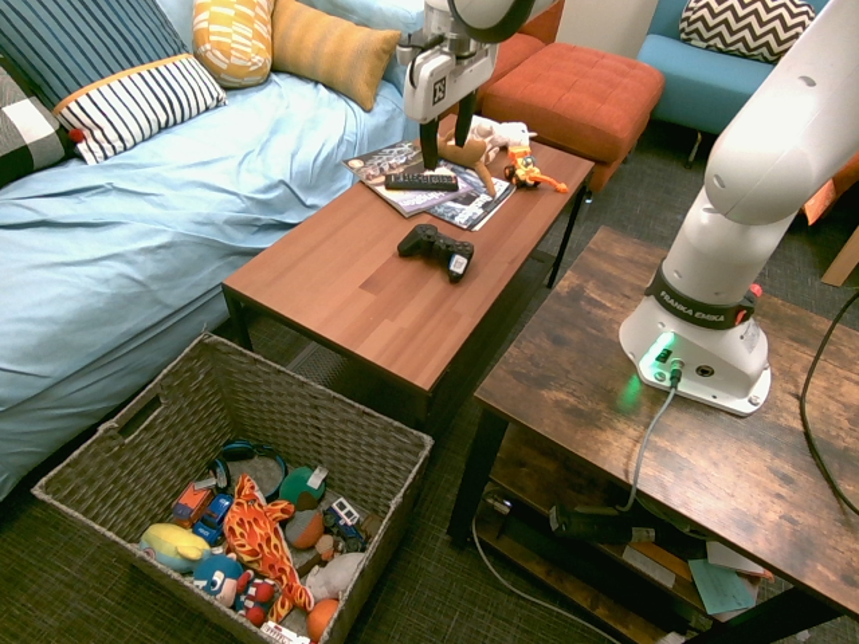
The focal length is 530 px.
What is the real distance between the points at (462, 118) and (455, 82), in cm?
10.5
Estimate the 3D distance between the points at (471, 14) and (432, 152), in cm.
25.2
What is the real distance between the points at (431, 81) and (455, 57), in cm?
5.9
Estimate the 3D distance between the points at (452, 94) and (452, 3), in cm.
18.5
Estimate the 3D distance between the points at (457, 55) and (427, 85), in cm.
6.9
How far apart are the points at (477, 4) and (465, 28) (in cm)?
3.1
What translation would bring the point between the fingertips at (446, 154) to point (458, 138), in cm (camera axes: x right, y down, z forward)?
2.0, -3.2, 1.7
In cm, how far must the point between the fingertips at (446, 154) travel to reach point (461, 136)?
4.3
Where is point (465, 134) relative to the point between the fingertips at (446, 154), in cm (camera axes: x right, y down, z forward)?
3.0, -3.4, 0.5
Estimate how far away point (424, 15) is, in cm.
67.6
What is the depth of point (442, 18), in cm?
65.5
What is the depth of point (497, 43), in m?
0.574
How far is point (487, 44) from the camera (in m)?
0.581
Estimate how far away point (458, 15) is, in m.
0.557
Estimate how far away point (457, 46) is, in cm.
67.6
